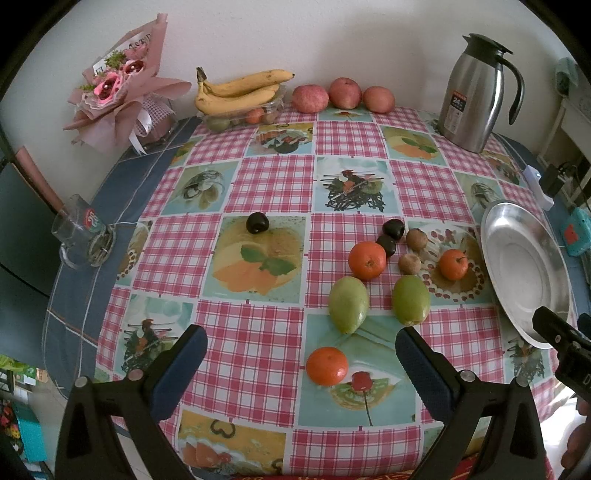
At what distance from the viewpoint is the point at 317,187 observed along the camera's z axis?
31.2 centimetres

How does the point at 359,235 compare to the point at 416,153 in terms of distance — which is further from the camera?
the point at 416,153

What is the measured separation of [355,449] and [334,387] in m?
0.069

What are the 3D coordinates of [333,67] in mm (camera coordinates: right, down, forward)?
(80, -445, 381)

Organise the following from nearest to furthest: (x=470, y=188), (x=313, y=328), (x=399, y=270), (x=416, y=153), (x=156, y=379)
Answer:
(x=156, y=379) → (x=313, y=328) → (x=399, y=270) → (x=470, y=188) → (x=416, y=153)

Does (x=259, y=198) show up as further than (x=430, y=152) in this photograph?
No

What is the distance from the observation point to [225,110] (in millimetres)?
366

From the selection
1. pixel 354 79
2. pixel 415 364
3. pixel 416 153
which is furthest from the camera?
pixel 354 79

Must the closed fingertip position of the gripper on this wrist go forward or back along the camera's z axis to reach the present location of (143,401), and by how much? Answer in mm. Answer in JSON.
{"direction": "back", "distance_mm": 81}

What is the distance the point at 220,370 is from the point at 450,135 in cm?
58.1

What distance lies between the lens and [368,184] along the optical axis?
0.307m

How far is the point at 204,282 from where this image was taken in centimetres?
25.6

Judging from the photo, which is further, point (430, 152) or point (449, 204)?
point (430, 152)

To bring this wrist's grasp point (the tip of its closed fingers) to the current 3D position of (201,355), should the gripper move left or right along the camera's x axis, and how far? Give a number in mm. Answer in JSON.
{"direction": "left", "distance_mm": 47}

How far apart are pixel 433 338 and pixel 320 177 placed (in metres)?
0.264

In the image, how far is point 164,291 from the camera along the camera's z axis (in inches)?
9.99

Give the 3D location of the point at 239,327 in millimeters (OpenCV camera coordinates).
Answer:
(-63, 72, 227)

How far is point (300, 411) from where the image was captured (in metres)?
0.178

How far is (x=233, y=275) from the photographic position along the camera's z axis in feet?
0.843

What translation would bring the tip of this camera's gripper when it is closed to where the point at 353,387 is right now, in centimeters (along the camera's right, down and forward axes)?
(5.2, 8.7, 5.6)

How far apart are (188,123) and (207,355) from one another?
583mm

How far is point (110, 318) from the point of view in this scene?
23.8 cm

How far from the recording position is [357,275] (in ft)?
0.747

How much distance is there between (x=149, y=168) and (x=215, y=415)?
49.0cm

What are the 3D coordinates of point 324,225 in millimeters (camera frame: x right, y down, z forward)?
(31, -43, 280)

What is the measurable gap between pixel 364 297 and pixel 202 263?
0.195m

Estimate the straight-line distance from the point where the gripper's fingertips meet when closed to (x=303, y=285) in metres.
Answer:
0.115
